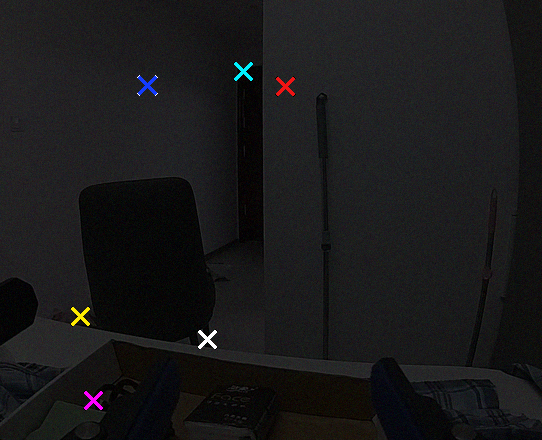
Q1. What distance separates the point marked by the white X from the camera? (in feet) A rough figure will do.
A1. approximately 5ft

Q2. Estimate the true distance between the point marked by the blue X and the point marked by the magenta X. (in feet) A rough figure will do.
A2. approximately 9ft

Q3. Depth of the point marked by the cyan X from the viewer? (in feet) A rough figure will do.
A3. approximately 13ft

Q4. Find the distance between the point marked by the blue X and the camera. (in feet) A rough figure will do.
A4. approximately 8ft

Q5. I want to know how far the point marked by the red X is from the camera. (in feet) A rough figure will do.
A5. approximately 4ft

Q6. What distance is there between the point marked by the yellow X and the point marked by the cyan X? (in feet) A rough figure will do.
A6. approximately 11ft

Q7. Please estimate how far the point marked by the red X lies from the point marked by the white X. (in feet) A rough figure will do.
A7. approximately 4ft

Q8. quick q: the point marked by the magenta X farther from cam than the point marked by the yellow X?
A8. no

